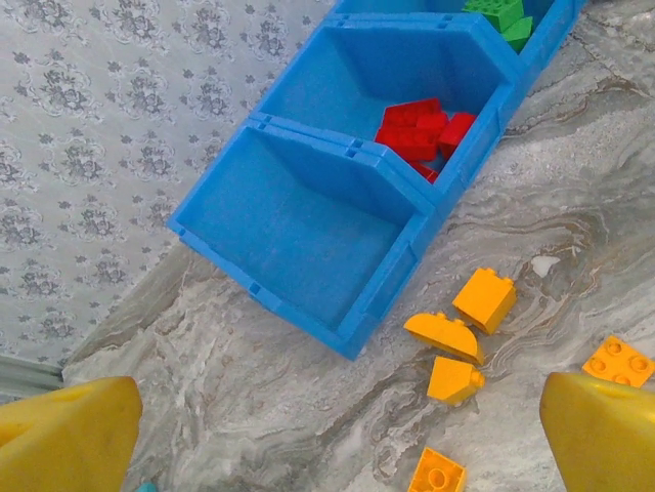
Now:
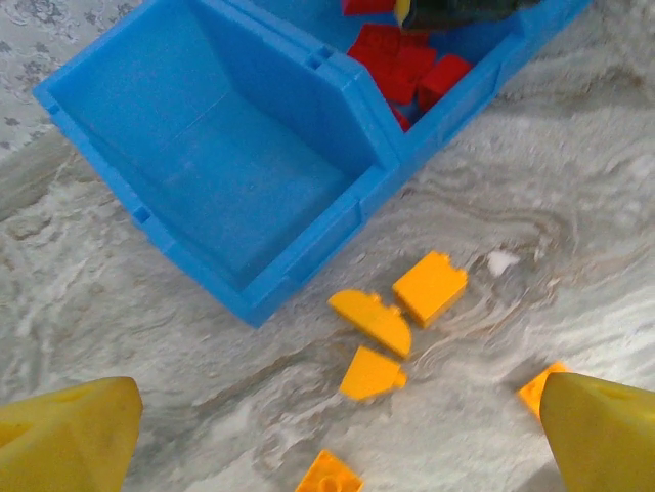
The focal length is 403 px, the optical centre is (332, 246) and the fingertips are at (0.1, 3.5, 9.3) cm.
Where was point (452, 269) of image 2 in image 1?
[497, 279]
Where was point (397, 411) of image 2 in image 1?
[483, 408]
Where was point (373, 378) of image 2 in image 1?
[452, 380]
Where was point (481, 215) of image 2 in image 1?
[517, 231]
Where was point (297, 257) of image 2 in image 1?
[371, 297]
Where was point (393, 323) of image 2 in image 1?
[458, 332]
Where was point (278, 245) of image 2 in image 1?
[356, 293]
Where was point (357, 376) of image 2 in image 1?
[439, 381]
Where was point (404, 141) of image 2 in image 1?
[433, 190]
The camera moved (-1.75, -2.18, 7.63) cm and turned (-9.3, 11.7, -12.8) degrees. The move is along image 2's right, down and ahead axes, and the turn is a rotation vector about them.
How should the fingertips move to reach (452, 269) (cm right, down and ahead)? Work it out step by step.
Same point in image 1: (497, 279)
Lens distortion: small
With the camera's turn undone = (497, 279) rotated by (9.3, -11.7, 12.8) degrees = (404, 238)
Parallax in x = 404 - 452 = -48 px
Pixels from centre = 404 - 332 = 72 px
Depth = (focal length * move right - pixels from centre * move ahead) / parallax = (403 * (-1.75) - 72 * 7.63) / (-48) = (-705.25 - 549.36) / (-48) = -1254.61 / (-48) = 26.1 cm
Right of the camera = (x - centre x) * depth / focal length = (452 - 332) * 26.1 / 403 = 7.8 cm
Down from the camera = (y - centre y) * depth / focal length = (269 - 246) * 26.1 / 403 = 1.5 cm
Offset = (right, down, depth) - fingertips = (7.8, 1.5, 26.1) - (0.1, 3.5, 9.3) = (7.7, -2.0, 16.8) cm
Between the fingers? no
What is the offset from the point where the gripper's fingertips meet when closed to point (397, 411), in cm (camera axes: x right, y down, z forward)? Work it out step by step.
Same point in image 1: (483, 408)
Lens distortion: small
With the camera's turn undone = (483, 408) rotated by (9.3, -11.7, 12.8) degrees = (362, 349)
Parallax in y = 349 - 411 = -62 px
Pixels from centre = 349 - 246 = 103 px
Depth = (focal length * move down - pixels from centre * move ahead) / parallax = (403 * (-2.18) - 103 * 7.63) / (-62) = (-878.54 - 785.89) / (-62) = -1664.43 / (-62) = 26.8 cm
Right of the camera = (x - centre x) * depth / focal length = (397 - 332) * 26.8 / 403 = 4.3 cm
Down from the camera = (y - centre y) * depth / focal length = (411 - 246) * 26.8 / 403 = 11.0 cm
Offset = (right, down, depth) - fingertips = (4.3, 11.0, 26.8) - (0.1, 3.5, 9.3) = (4.2, 7.5, 17.5) cm
Between the fingers? no
